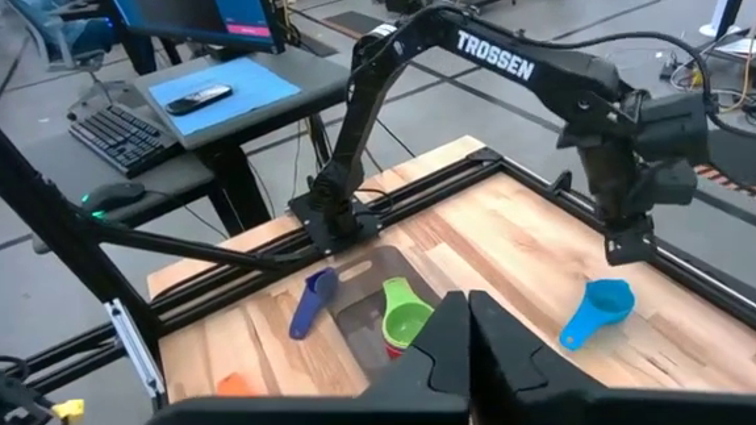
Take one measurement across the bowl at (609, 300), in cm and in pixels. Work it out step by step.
Real size ≈ 11.6 cm
Edge pixels: (561, 330), (629, 284)
Apparent size = √((629 − 561)² + (330 − 284)²) = 82 px
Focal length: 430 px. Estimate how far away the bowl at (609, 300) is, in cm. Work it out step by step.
Depth = focal length × real size ÷ apparent size = 430 × 11.6 ÷ 82 = 60.8 cm
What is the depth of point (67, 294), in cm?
202.6
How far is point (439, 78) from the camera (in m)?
3.399
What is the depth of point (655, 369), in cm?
55.4
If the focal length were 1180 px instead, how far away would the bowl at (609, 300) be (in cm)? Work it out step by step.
Depth = focal length × real size ÷ apparent size = 1180 × 11.6 ÷ 82 = 166.9 cm
